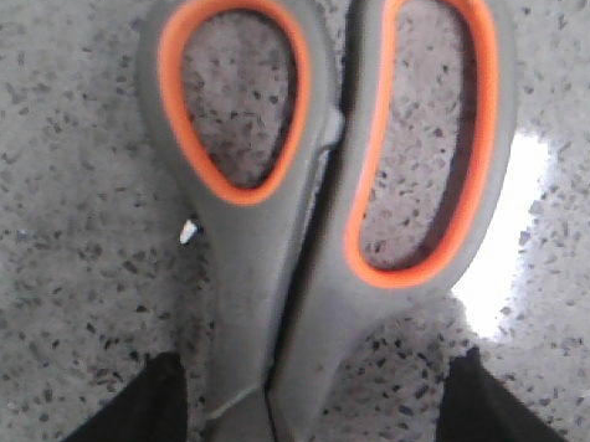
> How far does the camera sit from the surface at column 299, row 271, in m? Answer in JSON.
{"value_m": 0.128}
> Tell me how far it is between the surface at column 503, row 230 and the surface at column 232, row 312. [m] Answer in JSON.
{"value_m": 0.061}
> Would the surface at column 432, row 164 be more than 0.26 m from the camera in this shot? Answer in JSON.
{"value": false}
> How far off is the surface at column 388, row 385 from whoever took this picture, in m? Answer in JSON.
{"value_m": 0.135}
> What depth would a depth sensor at the camera report for the surface at column 503, row 230, in m? Answer in JSON.
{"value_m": 0.132}
> How far does the camera sit from the surface at column 232, row 312, in m? Answer in JSON.
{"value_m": 0.129}
